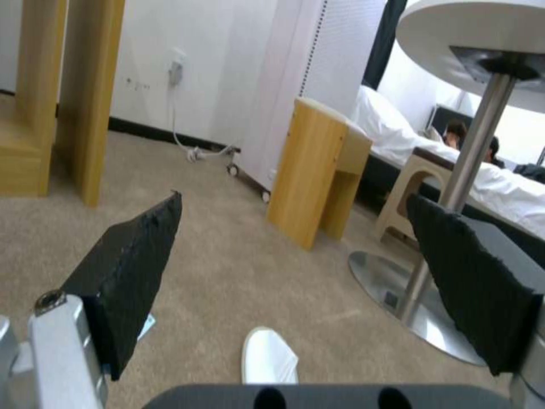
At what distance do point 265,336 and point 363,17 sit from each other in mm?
1290

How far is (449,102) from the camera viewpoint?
15.321 feet

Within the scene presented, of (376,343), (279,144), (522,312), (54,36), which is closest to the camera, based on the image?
(522,312)

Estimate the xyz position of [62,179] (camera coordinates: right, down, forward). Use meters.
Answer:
(-0.612, -0.058, 0.797)

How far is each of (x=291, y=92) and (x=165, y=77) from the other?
695 millimetres

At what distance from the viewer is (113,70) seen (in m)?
0.683

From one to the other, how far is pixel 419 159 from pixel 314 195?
869 mm

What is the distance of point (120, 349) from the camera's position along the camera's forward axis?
0.073 m

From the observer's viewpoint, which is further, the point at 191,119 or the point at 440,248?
the point at 191,119

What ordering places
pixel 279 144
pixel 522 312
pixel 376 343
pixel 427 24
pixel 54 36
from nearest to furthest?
1. pixel 522 312
2. pixel 54 36
3. pixel 376 343
4. pixel 427 24
5. pixel 279 144

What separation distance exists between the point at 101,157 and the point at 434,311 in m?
1.205

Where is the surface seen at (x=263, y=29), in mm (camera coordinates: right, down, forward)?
(-64, -870, 1798)

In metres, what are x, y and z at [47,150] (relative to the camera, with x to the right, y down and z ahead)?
(-0.553, -0.103, 0.670)

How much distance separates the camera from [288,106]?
129.0 cm

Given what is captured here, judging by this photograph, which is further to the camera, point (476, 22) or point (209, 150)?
point (209, 150)

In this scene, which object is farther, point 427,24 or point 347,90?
point 347,90

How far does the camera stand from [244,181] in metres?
1.540

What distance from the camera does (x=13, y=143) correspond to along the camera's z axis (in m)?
0.642

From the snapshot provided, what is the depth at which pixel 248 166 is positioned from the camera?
1460 millimetres

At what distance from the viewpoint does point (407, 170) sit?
160.1cm

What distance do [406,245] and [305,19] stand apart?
4.023 feet

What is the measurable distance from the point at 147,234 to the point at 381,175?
242.7 cm

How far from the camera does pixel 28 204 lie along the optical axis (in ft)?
2.134
